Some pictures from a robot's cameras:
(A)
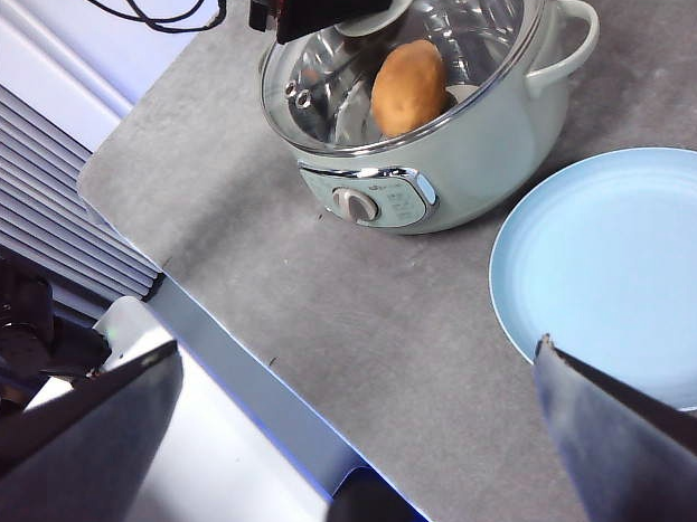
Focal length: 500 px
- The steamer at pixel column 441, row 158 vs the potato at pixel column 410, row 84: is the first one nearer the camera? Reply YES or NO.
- YES.
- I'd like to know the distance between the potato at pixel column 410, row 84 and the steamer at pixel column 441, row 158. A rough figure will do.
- About 9 cm.
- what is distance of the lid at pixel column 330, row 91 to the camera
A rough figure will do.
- About 49 cm.
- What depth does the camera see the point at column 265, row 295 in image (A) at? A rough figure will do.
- About 52 cm.
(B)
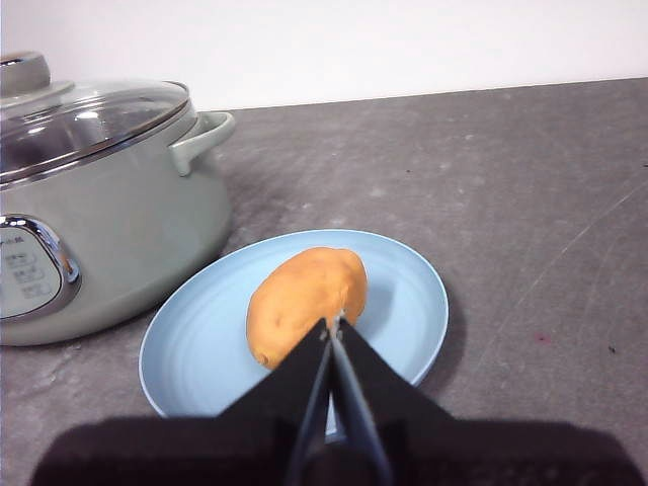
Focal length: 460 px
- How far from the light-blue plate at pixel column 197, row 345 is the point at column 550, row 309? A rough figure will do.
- About 24 cm.
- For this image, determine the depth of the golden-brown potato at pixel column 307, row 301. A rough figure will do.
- About 26 cm.
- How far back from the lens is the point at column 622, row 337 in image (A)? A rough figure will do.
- About 35 cm.
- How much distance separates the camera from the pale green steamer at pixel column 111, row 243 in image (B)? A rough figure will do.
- About 31 cm.
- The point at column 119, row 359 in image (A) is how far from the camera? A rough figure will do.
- About 56 cm.
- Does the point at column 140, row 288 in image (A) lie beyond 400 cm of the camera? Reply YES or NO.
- NO.
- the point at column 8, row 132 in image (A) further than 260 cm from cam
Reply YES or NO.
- NO.
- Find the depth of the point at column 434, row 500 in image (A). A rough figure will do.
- About 36 cm.
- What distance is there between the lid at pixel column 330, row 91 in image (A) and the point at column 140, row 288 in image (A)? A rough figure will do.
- About 141 cm.
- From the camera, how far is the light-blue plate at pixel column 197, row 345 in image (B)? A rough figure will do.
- About 32 cm.
